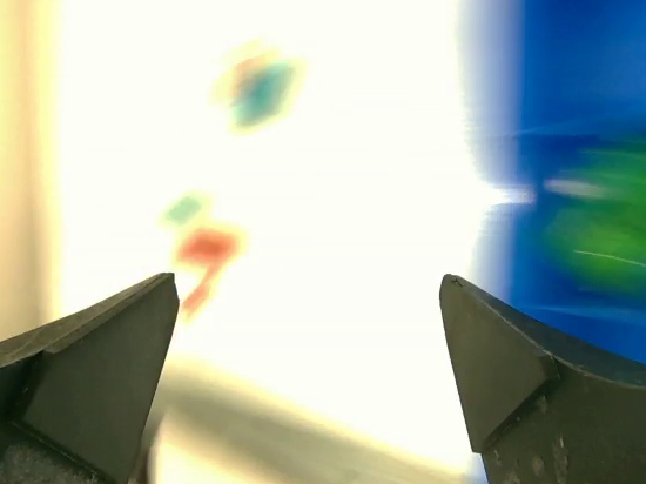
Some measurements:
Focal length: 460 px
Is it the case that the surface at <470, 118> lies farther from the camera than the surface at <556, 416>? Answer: yes
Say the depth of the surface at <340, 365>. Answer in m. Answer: 0.379 m
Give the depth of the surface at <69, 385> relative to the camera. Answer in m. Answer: 0.089 m
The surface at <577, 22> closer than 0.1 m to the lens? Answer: no
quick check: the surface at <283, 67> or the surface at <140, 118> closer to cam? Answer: the surface at <283, 67>
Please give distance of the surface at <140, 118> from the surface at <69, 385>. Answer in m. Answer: 0.569 m
